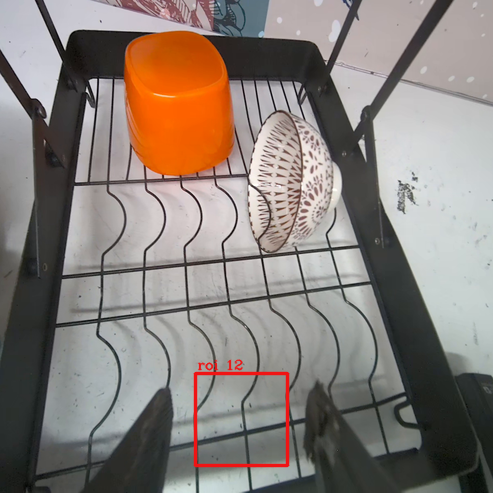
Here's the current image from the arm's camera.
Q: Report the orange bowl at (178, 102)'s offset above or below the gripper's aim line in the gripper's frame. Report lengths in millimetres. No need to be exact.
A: Up 81 mm
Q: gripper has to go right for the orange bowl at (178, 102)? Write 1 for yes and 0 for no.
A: 0
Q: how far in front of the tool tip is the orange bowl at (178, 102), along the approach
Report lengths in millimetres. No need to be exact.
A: 202 mm
